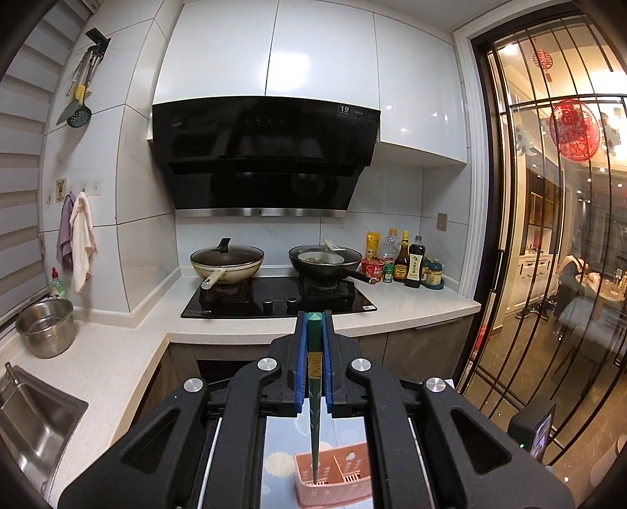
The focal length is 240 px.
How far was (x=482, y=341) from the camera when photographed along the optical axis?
94.4 cm

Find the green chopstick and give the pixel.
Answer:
(314, 423)

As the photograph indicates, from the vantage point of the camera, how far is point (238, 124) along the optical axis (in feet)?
2.51

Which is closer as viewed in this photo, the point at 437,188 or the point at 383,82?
the point at 383,82

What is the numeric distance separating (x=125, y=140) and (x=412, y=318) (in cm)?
122.2

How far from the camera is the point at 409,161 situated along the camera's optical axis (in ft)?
3.96

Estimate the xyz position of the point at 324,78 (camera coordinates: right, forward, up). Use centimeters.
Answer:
(4.0, 76.7, 69.5)

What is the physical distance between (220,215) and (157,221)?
1.147 feet

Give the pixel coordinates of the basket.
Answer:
(333,484)

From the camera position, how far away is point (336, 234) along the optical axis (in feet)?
4.42

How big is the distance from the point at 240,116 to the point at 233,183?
35.8 centimetres

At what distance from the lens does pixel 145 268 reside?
2.582 ft

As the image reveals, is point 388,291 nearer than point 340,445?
No

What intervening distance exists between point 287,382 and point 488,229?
1196mm

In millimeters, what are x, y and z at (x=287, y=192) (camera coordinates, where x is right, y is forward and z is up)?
(-127, 1134, 297)

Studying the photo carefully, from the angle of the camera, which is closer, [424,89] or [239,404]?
[239,404]

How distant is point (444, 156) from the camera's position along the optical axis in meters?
0.96

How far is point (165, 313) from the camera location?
78.8cm

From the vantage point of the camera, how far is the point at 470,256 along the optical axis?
39.90 inches
